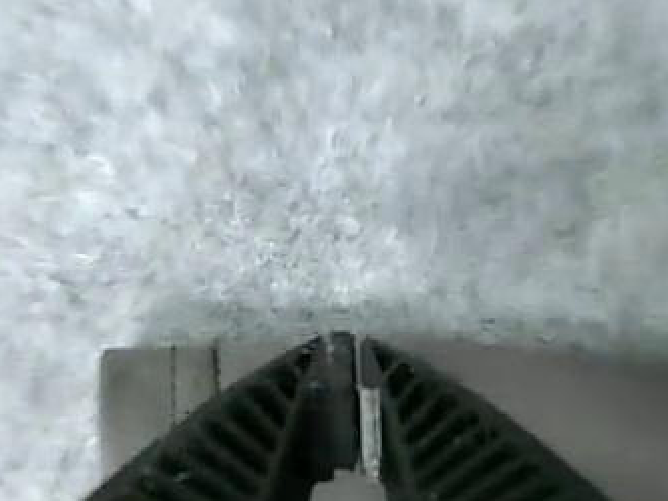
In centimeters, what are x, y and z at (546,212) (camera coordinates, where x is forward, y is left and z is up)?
(15.0, -3.5, 0.6)

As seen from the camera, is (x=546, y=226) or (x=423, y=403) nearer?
(x=423, y=403)

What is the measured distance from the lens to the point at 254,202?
0.152m

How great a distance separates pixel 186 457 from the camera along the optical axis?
4.08 inches

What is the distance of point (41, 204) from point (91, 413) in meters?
0.038

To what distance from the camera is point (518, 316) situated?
0.526 ft

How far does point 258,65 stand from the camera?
0.145m

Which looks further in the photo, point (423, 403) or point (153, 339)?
point (153, 339)

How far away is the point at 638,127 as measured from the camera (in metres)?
0.146

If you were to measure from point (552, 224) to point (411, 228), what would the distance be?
0.077ft

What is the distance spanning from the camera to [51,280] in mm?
158

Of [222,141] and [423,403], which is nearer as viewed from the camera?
[423,403]

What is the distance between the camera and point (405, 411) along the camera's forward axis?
0.113 meters

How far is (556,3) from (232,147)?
5.7 cm

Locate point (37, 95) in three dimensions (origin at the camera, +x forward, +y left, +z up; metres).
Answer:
(0.149, 0.047, 0.025)

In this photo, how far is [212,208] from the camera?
15.3 centimetres

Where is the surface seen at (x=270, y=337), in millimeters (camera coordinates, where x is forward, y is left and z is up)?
(160, 11, -15)

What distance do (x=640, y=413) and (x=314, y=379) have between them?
6.4 centimetres

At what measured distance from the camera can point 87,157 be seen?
0.497ft
